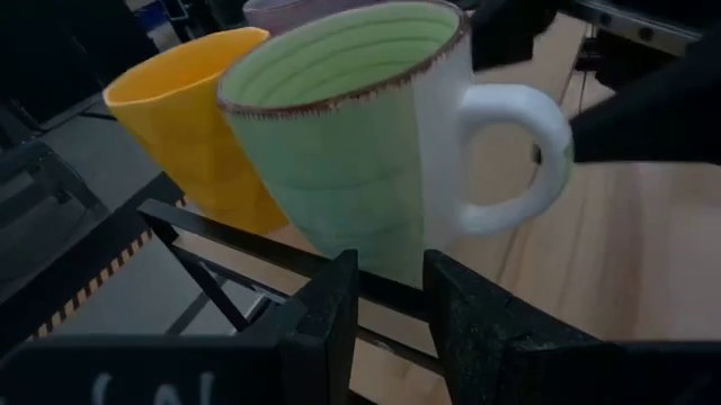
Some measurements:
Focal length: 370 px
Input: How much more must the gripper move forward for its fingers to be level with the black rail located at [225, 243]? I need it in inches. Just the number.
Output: 2
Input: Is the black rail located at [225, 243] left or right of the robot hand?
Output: left
